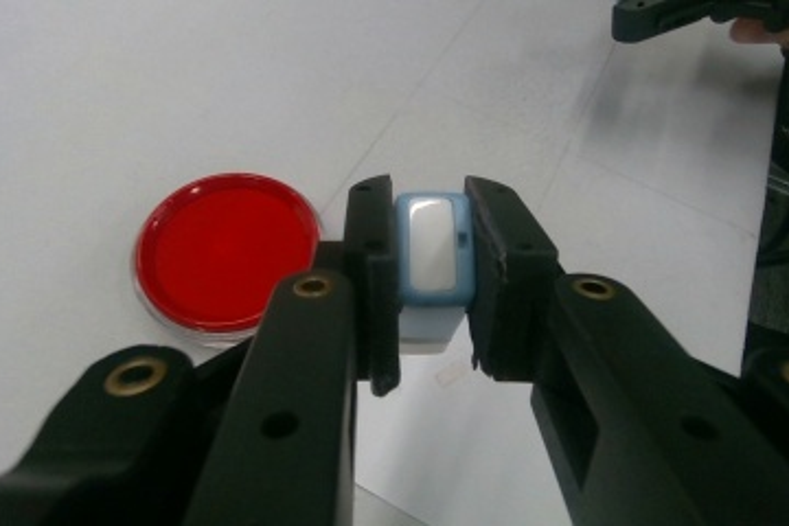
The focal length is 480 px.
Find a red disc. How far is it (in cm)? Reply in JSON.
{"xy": [229, 235], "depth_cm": 20.3}
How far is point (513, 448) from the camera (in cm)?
18.3
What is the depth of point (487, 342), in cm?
9.1
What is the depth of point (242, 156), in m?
0.240
